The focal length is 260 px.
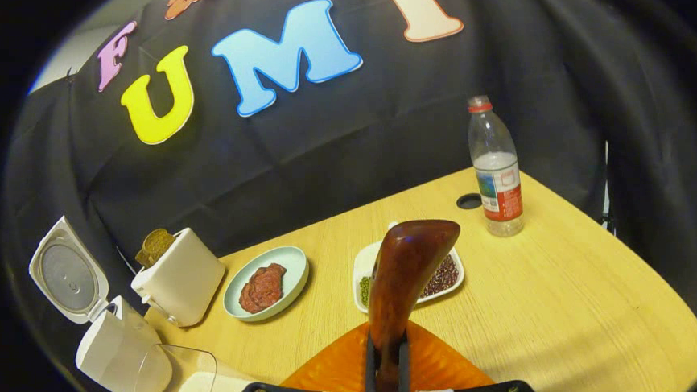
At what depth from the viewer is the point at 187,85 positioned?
0.609 meters

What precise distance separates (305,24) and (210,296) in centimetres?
80.4

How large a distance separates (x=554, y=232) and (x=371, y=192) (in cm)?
50.3

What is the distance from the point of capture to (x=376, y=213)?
57.4cm

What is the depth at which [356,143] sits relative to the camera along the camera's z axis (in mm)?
669

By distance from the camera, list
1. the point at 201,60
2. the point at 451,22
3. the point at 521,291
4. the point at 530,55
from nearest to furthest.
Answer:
the point at 521,291 → the point at 530,55 → the point at 451,22 → the point at 201,60

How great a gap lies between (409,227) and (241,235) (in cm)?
82.9

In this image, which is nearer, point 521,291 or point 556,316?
point 556,316

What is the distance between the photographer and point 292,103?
0.636 m

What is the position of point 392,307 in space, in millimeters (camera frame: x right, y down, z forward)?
(17, 51, 94)

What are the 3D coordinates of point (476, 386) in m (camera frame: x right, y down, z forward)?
(0.040, 0.072, 0.056)

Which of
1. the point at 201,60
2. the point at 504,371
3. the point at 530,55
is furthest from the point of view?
the point at 201,60

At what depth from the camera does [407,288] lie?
0.090 metres

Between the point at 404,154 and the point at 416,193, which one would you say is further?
the point at 404,154

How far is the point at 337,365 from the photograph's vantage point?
8.8 centimetres

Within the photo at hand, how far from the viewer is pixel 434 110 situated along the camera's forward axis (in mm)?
606

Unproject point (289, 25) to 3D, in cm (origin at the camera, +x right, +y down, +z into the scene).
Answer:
(-17.9, -52.1, 54.1)

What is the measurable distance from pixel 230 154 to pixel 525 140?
81.9cm

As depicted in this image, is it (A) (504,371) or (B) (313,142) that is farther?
(B) (313,142)

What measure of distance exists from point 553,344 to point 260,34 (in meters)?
0.904

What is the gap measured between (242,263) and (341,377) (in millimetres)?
630

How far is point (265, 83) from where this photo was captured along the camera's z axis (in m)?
0.615

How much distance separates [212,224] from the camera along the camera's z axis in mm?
797
